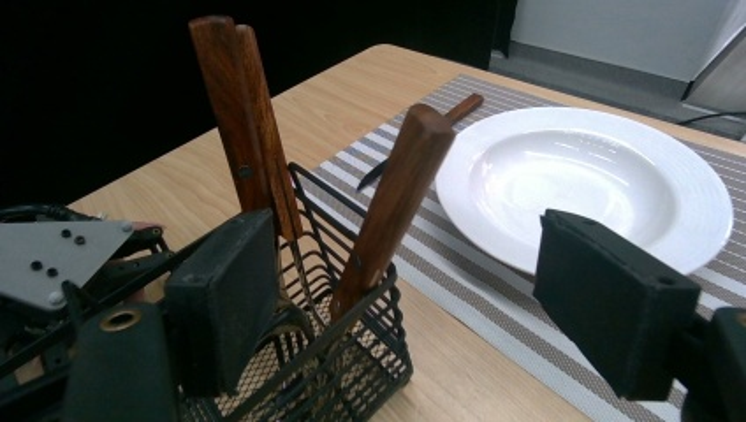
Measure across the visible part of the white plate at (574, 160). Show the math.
True span ≈ 20.8 cm
Edges: (437, 190), (725, 190)
Span in the image = 725 - 437 = 288 px
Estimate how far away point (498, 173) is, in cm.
35.4
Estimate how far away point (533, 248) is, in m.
0.274
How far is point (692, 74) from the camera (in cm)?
143.6
